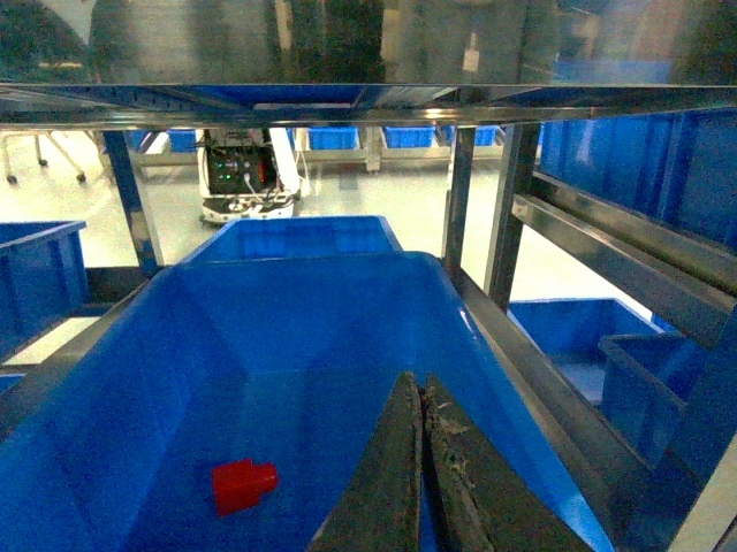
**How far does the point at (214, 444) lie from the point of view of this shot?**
roughly 0.509 m

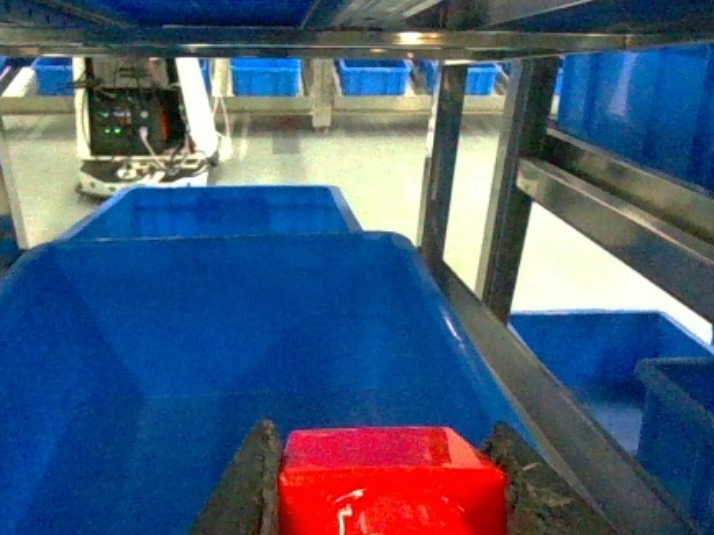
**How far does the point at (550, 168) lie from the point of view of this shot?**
roughly 0.925 m

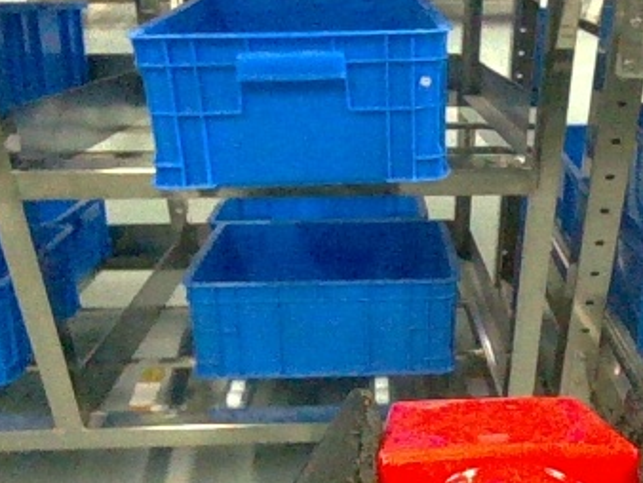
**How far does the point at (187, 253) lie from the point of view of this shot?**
roughly 1.786 m

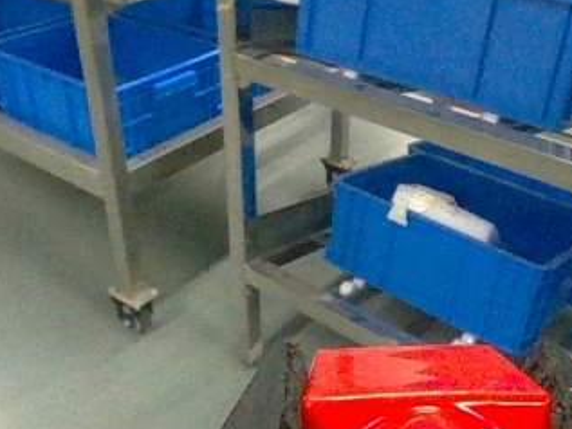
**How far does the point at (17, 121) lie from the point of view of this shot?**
roughly 1.643 m

